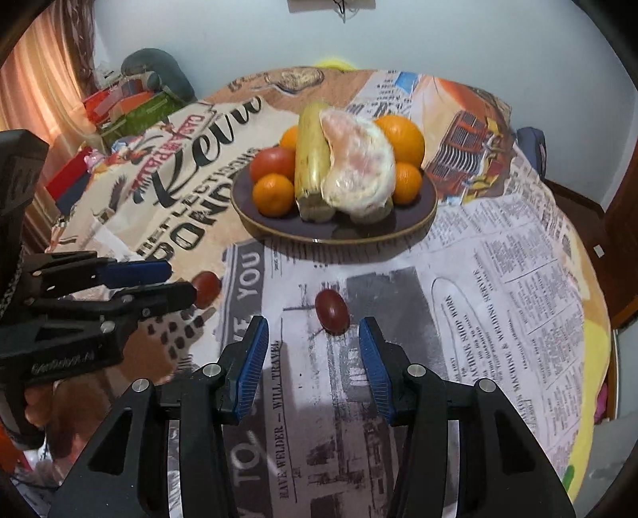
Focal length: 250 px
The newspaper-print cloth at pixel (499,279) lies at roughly 15.3 cm from the camera.
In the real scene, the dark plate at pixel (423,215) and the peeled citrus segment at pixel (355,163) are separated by 7.3 cm, point to point.
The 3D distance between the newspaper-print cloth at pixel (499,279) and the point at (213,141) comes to 39.1 cm.
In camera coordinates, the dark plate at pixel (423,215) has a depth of 18.0 cm.
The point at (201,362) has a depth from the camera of 13.9 cm.
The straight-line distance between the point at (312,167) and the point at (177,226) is 15.2 cm.
